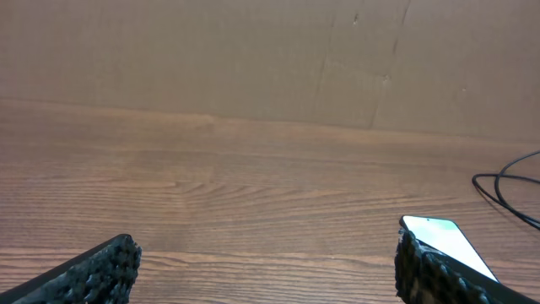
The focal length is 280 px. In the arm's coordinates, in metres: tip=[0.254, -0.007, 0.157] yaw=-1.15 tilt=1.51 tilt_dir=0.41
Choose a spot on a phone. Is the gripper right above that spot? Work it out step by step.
Phone: pixel (437, 231)
Where the gripper would land: below the image
Offset right in the image ≈ 0.241 m
Offset up in the image ≈ 0.193 m
Image right, in the arm's axes = (cos(yaw), sin(yaw)) = (cos(-1.15), sin(-1.15)) = (0.408, -0.913)
Image up, in the arm's axes = (-sin(yaw), cos(yaw)) = (0.913, 0.408)
Move = offset right × image right + offset up × image up = 0.241 × (0.408, -0.913) + 0.193 × (0.913, 0.408) = (0.275, -0.141) m
New position = tip + move = (0.254, -0.007) + (0.275, -0.141) = (0.529, -0.148) m
Distance to move = √(0.275² + (-0.141)²) = 0.309 m
Lined up (within 0.02 m)? 0.309 ≥ 0.02, so no
